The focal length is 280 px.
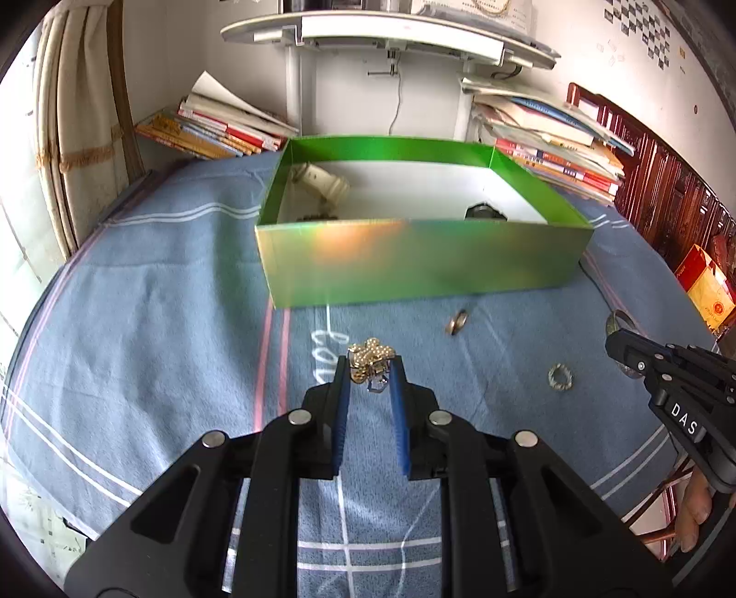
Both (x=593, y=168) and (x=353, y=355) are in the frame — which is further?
(x=593, y=168)

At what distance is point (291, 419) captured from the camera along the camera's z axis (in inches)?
2.84

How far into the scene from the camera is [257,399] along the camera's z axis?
0.508ft

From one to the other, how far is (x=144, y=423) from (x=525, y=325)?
29.3 cm

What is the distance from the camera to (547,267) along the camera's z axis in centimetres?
21.2

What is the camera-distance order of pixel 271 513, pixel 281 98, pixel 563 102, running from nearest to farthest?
pixel 271 513, pixel 563 102, pixel 281 98

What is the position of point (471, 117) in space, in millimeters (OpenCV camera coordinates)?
(213, -358, 473)

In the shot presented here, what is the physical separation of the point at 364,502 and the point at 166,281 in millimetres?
247

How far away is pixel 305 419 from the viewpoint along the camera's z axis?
7.2 centimetres

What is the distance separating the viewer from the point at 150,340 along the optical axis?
0.176 metres

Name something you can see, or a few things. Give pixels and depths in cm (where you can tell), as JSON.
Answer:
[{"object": "sparkly ring", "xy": [560, 378]}, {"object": "small ring", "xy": [457, 322]}, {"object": "blue sheet", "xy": [161, 294], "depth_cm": 20.9}, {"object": "green box", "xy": [414, 257], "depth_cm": 18.4}]

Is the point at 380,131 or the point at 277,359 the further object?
the point at 380,131

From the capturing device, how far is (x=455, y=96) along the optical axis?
19.55 inches

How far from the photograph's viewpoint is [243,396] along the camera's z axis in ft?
0.505

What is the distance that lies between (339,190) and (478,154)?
0.205m

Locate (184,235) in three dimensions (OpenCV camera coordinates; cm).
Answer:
(-21.1, -6.6, 27.2)

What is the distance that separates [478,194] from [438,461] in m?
0.370

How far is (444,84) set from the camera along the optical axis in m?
0.479
